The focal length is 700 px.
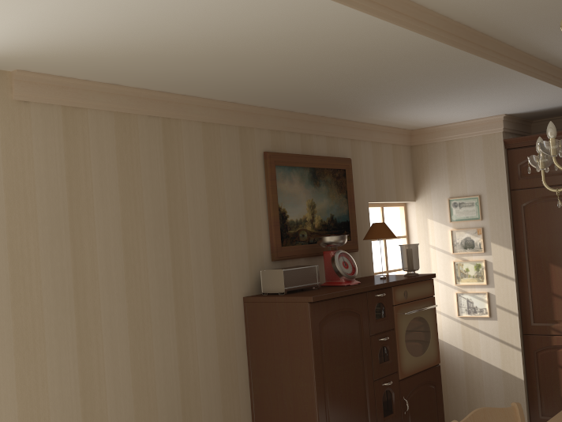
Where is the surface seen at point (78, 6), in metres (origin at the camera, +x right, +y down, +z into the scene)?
(-0.68, -0.68, 2.33)

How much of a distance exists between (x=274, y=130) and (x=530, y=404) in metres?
2.94

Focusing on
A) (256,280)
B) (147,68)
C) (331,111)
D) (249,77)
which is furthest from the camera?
(331,111)

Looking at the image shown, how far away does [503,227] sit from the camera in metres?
5.50

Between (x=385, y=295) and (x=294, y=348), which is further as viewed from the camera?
(x=385, y=295)

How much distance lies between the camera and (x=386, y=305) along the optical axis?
448 centimetres

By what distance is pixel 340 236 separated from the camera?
4.48 meters

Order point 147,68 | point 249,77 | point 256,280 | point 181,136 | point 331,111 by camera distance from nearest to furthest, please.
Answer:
point 147,68, point 249,77, point 181,136, point 256,280, point 331,111

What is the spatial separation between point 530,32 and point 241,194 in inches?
70.8

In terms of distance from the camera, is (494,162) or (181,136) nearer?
(181,136)

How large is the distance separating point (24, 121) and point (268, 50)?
3.71 ft

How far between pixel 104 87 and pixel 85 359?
1.31 meters

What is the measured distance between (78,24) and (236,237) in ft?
6.20

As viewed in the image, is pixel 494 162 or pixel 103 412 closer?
pixel 103 412

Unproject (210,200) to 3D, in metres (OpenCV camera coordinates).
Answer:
(-0.40, -0.06, 3.99)

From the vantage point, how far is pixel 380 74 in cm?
372

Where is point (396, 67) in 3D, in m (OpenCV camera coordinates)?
(0.59, -0.73, 3.59)

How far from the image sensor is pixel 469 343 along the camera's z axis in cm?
568

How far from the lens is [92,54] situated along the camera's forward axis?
2905 millimetres

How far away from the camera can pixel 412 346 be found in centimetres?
470

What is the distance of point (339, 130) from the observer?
5075mm

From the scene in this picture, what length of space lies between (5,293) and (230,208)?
1511mm

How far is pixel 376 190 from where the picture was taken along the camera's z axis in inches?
215
